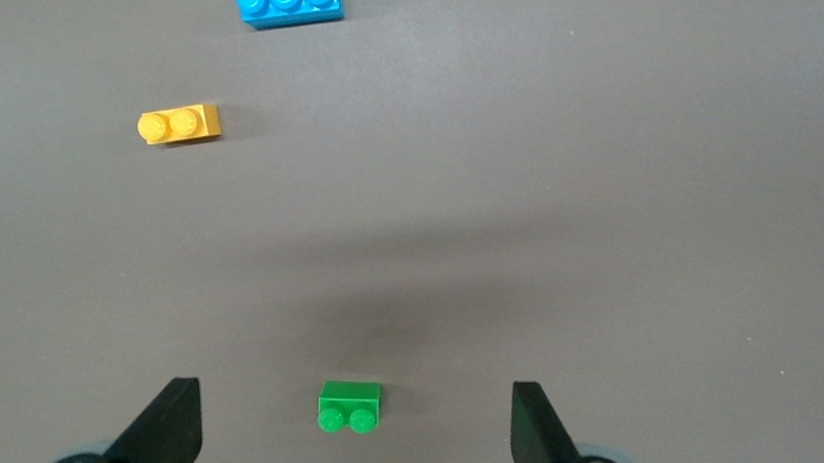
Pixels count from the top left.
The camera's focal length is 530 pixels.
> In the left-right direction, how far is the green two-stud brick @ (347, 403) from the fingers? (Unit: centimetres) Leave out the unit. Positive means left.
3.6
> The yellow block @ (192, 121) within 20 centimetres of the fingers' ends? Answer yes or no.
no
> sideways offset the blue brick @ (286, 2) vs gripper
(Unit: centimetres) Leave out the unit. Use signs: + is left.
8.7
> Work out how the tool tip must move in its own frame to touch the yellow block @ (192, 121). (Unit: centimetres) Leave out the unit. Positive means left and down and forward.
18.0, -9.9, 34.5
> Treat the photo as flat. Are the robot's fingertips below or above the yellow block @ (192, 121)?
below
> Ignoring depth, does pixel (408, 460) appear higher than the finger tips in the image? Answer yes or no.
no
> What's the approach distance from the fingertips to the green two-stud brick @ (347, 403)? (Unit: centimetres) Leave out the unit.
36.2
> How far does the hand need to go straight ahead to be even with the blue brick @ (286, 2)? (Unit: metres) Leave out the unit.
0.334
